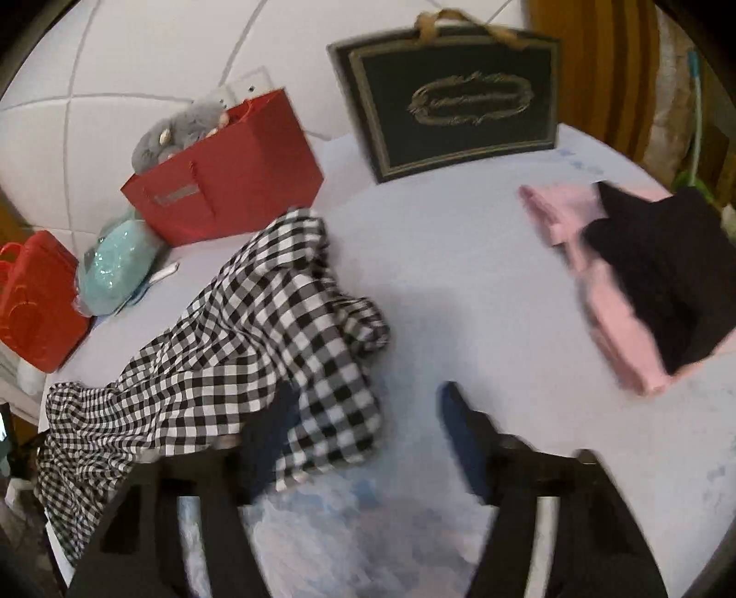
Prompt: depth check: the surface at (211, 379) vs the surface at (395, 497), which is farther
Response: The surface at (211, 379).

Prompt: How far back is the surface at (134, 406) relative to the surface at (541, 380), as seen by the camera (cm)?
Response: 5.9 cm.

Prompt: What's the range from the camera to the surface at (151, 170) (cm)?
Response: 24.8 cm.

Prompt: 10 cm — is the surface at (554, 187) closer than that to the camera?
Response: No.

